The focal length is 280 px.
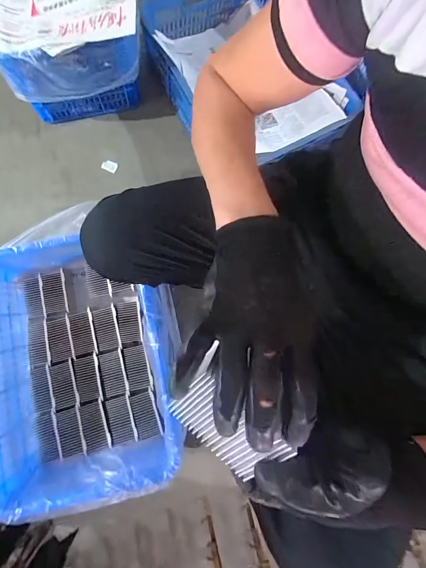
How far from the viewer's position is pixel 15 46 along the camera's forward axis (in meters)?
0.553

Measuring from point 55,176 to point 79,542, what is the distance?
0.943 metres

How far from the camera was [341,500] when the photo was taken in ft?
0.799

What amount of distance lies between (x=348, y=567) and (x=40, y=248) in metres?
0.638

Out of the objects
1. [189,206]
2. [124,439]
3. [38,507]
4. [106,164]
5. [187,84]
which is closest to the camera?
[189,206]

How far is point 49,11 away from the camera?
56.4 cm

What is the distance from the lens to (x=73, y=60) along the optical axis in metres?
0.580

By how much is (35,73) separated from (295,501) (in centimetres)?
91.5

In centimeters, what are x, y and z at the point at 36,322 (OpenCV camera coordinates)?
(-42.6, 8.5, 64.1)

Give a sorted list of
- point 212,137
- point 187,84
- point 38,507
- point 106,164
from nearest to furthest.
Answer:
point 212,137, point 38,507, point 187,84, point 106,164

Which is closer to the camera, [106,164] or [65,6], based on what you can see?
[65,6]

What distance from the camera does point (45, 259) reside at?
23.65 inches

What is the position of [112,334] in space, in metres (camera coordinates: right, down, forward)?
(-0.242, 0.111, 0.658)

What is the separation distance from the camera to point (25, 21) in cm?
56.8

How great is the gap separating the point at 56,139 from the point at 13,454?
815mm

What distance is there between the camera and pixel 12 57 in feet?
1.759

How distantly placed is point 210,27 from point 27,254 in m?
0.988

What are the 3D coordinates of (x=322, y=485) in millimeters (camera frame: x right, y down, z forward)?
(79, 147, 245)

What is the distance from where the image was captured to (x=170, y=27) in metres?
0.813

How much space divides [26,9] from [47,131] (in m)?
0.300

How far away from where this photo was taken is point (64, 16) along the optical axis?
55.3cm

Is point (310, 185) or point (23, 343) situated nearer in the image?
point (310, 185)

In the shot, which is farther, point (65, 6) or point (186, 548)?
point (186, 548)
